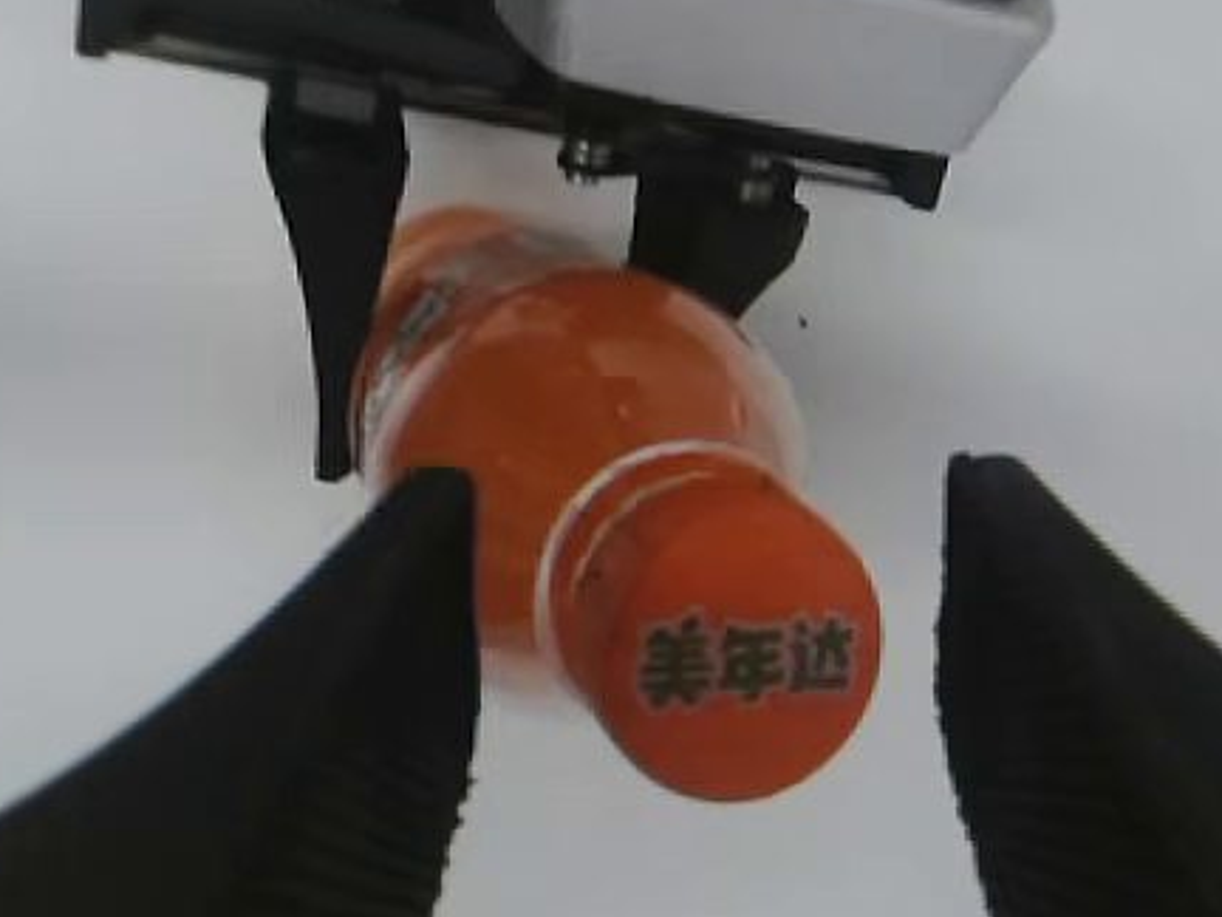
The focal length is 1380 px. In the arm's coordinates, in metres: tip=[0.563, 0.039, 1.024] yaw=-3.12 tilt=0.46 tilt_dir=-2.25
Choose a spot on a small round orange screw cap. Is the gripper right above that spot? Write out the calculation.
Small round orange screw cap: pixel (745, 649)
Going straight down, the gripper lands at: (668, 526)
Gap right in the image ~ 0.007 m
Gap up in the image ~ -0.012 m
Image right, in the arm's axes = (cos(yaw), sin(yaw)) = (cos(-3.12), sin(-3.12)) = (-1.000, -0.022)
Image up, in the arm's axes = (-sin(yaw), cos(yaw)) = (0.022, -1.000)
Move = gap right * image right + gap up * image up = 0.007 * (-1.000, -0.022) + (-0.012) * (0.022, -1.000) = (-0.007, 0.012) m
Goal = tip + move = (0.563, 0.039) + (-0.007, 0.012) = (0.556, 0.051) m
Distance to move = sqrt((-0.007)**2 + 0.012**2) = 0.014 m
Lined up (within 0.02 m)? 0.014 < 0.02, so yes
